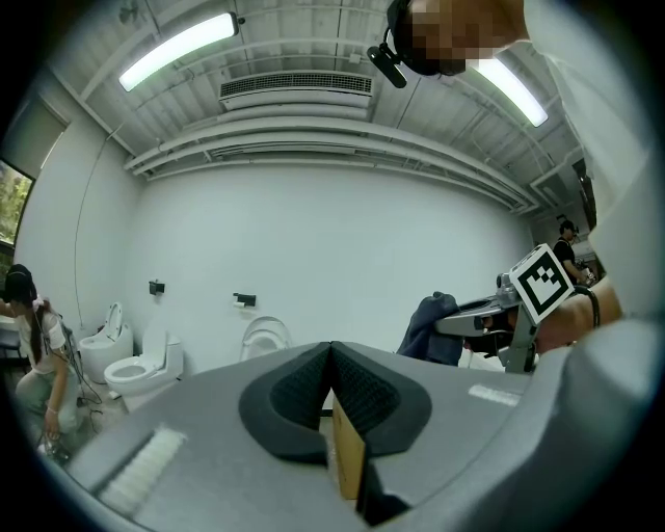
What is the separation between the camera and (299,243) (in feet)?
4.42

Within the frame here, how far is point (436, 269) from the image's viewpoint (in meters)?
1.40

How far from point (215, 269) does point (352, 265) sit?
4.124 feet

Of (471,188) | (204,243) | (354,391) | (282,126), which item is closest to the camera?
(354,391)

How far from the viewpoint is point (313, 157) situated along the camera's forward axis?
151.2cm

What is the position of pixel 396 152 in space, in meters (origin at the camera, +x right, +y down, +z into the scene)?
(0.629, -1.103, 1.281)

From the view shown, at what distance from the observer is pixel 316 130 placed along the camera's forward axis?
1.20 m

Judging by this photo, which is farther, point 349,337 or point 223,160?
point 223,160

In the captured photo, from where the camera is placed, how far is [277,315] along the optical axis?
1233 millimetres

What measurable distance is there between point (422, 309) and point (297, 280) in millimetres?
1162

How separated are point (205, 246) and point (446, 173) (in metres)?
2.83

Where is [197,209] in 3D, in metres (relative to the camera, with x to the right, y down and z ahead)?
(-1.456, -0.600, 1.343)

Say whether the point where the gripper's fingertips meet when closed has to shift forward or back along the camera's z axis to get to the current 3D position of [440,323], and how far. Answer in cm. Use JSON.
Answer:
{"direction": "forward", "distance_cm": 8.2}

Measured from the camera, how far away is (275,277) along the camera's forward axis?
1284 mm

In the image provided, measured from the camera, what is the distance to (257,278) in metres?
1.27

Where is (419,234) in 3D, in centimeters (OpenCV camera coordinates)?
(88.0, -30.7, 145.4)

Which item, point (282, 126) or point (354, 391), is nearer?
point (354, 391)

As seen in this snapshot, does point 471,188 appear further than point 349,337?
Yes

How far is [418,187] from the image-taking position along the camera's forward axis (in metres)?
1.58

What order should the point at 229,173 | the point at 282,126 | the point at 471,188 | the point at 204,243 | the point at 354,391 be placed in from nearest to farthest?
the point at 354,391, the point at 282,126, the point at 204,243, the point at 229,173, the point at 471,188

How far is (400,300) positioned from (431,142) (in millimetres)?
1534

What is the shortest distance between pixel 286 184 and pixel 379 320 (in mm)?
1575

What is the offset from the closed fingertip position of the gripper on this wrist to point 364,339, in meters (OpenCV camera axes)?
(0.264, 0.583, 1.136)

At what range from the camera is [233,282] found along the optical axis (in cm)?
124.8

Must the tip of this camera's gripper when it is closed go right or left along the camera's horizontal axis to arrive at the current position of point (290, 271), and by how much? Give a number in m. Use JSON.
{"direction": "left", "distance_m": 0.362}

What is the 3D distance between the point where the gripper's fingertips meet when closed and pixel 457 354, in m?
0.21

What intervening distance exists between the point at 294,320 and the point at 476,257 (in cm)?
211.7
